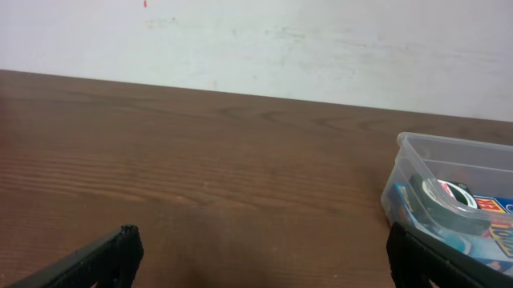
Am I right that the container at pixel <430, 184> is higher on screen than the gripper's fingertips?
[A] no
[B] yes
[B] yes
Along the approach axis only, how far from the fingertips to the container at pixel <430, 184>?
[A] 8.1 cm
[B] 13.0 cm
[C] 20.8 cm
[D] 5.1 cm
[B] 13.0 cm
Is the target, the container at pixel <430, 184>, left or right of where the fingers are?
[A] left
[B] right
[B] right
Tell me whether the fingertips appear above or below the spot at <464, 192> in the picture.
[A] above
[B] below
[B] below
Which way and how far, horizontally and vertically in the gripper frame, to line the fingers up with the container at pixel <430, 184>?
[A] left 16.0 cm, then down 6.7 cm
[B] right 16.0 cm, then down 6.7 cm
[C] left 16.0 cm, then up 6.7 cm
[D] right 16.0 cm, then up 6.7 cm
[B] right 16.0 cm, then down 6.7 cm
